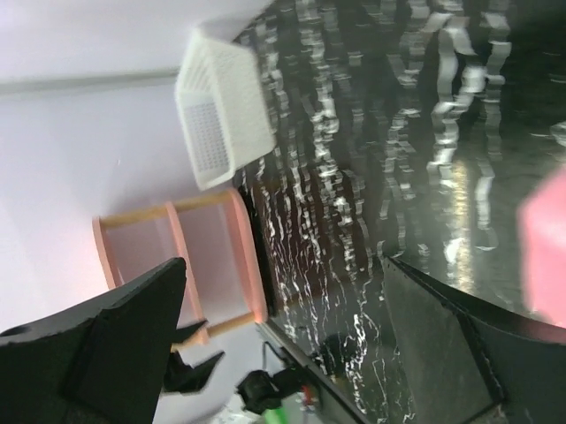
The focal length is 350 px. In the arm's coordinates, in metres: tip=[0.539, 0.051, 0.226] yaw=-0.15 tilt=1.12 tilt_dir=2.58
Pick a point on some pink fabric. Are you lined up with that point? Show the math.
Pink fabric: at (543, 211)
Going straight down, the gripper lands: right of the image
Offset right in the image ≈ -0.005 m
Offset up in the image ≈ -0.037 m
Image right, in the arm's axes = (cos(yaw), sin(yaw)) = (cos(-0.15), sin(-0.15)) = (0.989, -0.149)
Image up, in the arm's axes = (-sin(yaw), cos(yaw)) = (0.149, 0.989)
Move = offset right × image right + offset up × image up = -0.005 × (0.989, -0.149) + (-0.037) × (0.149, 0.989) = (-0.010, -0.036) m
New position = tip + move = (0.539, 0.051) + (-0.010, -0.036) = (0.529, 0.015) m
Length of the move = √((-0.010)² + (-0.036)²) = 0.037 m
Lined up (within 0.02 m)? 0.037 ≥ 0.02, so no
